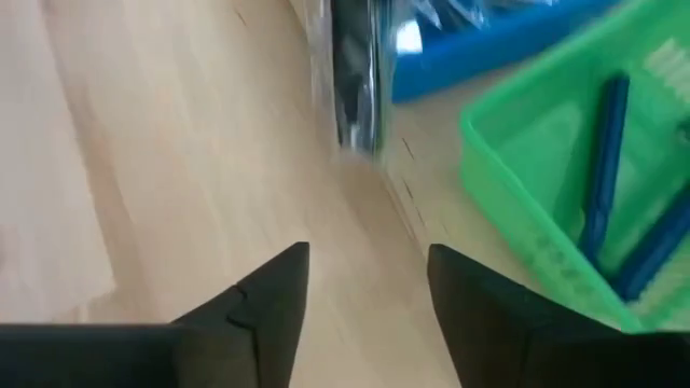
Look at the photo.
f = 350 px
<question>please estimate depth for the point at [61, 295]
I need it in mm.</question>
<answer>165 millimeters</answer>
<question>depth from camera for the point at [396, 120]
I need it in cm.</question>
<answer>19.0 centimeters</answer>
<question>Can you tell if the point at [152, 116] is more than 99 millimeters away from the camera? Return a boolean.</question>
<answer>true</answer>
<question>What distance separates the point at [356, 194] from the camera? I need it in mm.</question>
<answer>178 millimeters</answer>
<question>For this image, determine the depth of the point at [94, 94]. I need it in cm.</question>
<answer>19.6 centimeters</answer>
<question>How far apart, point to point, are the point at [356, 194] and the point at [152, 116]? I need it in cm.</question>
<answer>12.1 centimeters</answer>
